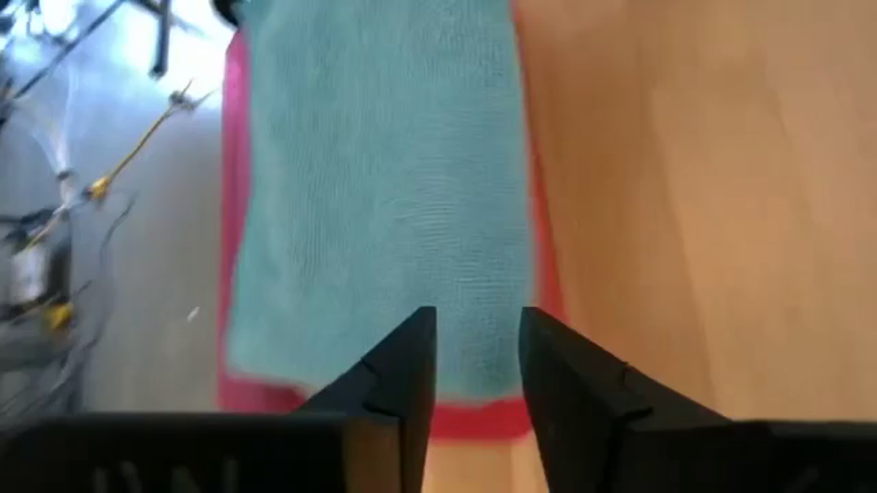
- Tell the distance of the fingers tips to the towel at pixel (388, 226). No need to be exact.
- around 0.06 meters
